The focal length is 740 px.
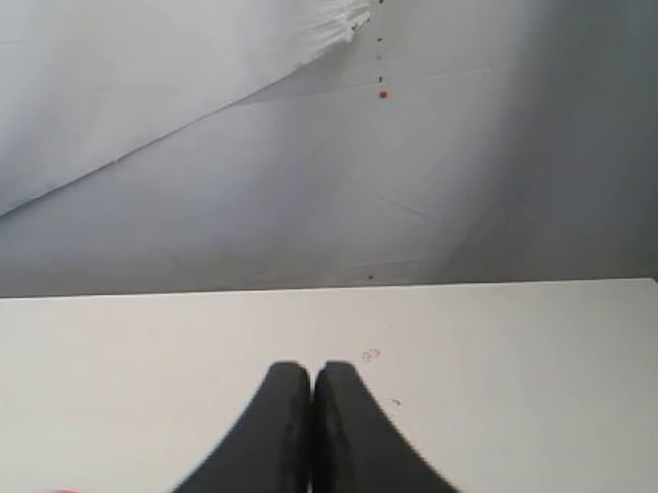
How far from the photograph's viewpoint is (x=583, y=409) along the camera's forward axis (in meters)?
0.52

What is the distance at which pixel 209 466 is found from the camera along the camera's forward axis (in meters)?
0.08

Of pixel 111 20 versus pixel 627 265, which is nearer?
pixel 111 20

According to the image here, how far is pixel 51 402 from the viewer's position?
539mm

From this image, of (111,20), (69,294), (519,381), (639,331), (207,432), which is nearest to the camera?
(207,432)

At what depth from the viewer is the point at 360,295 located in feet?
2.27

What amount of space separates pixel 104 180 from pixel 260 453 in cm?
87.6

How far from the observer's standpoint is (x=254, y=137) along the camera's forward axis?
899mm

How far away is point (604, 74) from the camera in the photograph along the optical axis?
888 mm

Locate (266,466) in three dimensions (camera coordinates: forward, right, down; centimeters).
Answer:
(8.3, -0.7, 2.5)

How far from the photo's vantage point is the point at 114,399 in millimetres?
540

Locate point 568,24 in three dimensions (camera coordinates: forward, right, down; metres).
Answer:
(0.868, 0.275, -0.255)

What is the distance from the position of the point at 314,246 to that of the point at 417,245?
0.13 m

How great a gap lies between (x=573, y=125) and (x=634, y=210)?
14.1 cm

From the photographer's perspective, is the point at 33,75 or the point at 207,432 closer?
the point at 207,432

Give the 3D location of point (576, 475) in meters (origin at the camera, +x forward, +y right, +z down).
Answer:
(0.454, 0.149, 0.138)

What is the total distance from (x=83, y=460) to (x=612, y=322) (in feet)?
1.41

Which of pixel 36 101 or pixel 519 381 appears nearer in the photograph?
pixel 519 381

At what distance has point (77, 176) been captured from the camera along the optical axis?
0.90 meters

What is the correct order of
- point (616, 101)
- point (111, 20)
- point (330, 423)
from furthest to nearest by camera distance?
point (616, 101) > point (111, 20) > point (330, 423)

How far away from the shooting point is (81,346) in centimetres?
61.5

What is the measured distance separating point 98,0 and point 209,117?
0.18 meters

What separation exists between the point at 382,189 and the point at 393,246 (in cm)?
7.8
